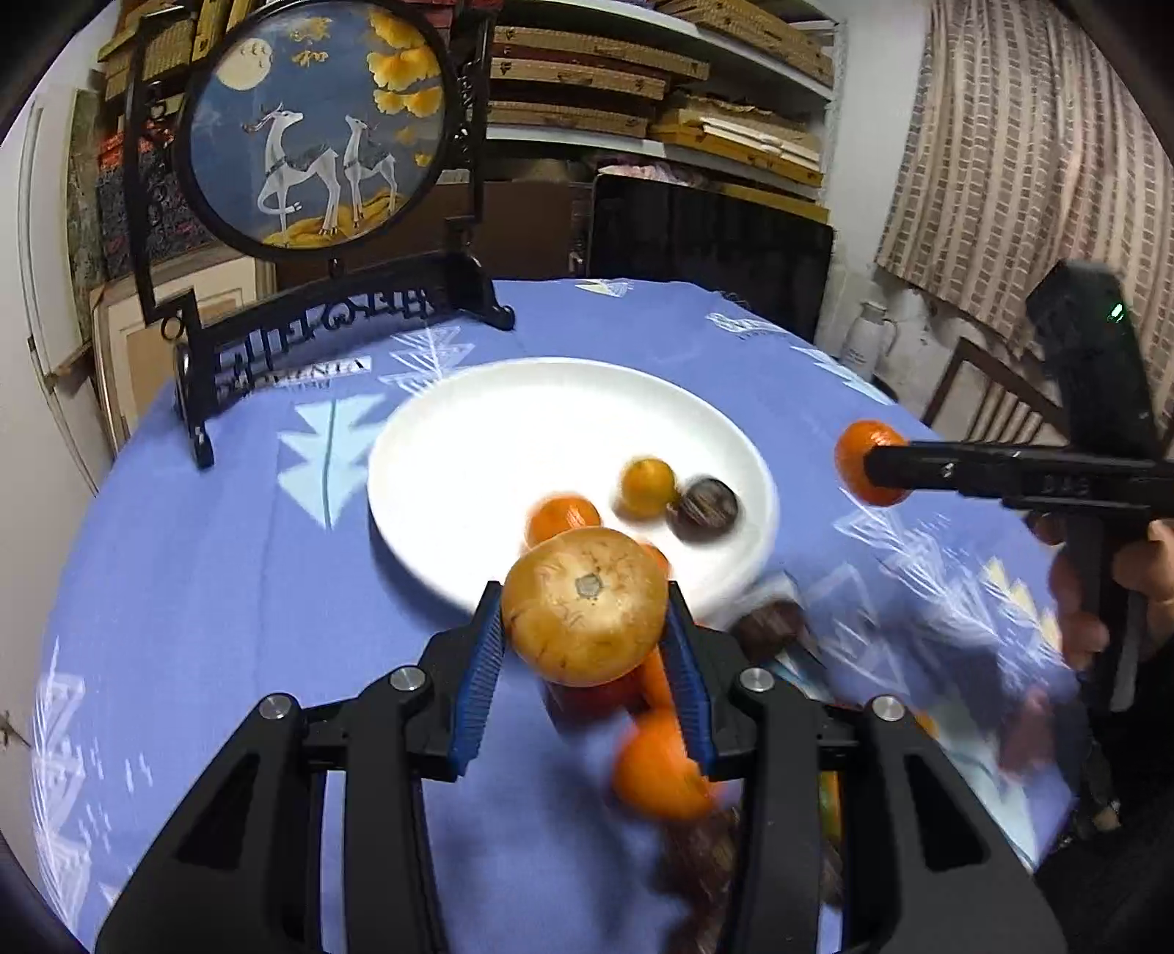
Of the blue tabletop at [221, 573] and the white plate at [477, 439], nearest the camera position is the blue tabletop.
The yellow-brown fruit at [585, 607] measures 40 mm across.
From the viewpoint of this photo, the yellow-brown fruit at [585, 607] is 99 mm away.
